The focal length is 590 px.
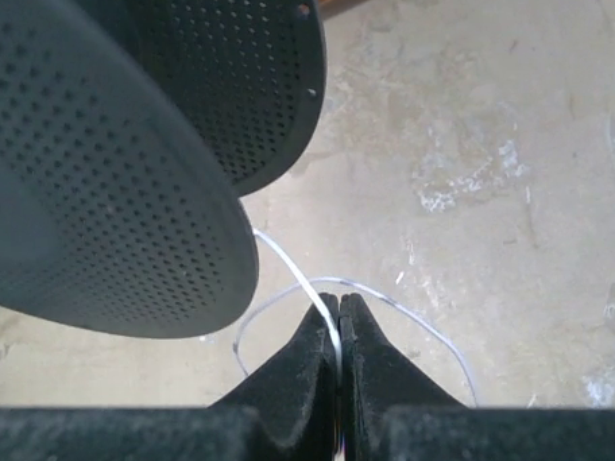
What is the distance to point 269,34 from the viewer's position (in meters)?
0.143

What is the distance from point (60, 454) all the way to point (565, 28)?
1.503 ft

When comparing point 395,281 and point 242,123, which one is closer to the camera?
point 242,123

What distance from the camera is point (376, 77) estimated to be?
466 millimetres

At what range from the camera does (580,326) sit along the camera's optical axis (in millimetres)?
327

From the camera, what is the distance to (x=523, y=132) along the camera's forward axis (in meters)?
0.393

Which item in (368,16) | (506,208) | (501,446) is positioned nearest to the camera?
(501,446)

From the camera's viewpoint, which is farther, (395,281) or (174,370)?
(174,370)

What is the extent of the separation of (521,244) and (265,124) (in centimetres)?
24.6

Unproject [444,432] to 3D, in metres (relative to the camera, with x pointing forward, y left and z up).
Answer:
(0.033, -0.008, -0.012)

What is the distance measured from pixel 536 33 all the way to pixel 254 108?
13.21 inches

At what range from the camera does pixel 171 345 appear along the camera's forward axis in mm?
440

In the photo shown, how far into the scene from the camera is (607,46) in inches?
15.52

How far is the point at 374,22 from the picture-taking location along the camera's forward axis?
0.493 metres

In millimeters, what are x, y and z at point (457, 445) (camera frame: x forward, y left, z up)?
(32, -8, -12)

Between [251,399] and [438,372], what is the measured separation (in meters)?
0.289

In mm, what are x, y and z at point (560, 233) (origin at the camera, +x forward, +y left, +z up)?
(354, -157, -2)

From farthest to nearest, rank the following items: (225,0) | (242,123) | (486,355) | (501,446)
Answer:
1. (486,355)
2. (242,123)
3. (225,0)
4. (501,446)

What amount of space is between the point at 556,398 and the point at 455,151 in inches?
7.05

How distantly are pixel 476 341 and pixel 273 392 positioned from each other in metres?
0.288

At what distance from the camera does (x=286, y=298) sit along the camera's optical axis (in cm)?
41.6

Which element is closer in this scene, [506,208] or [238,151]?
[238,151]

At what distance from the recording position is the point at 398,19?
0.482 m
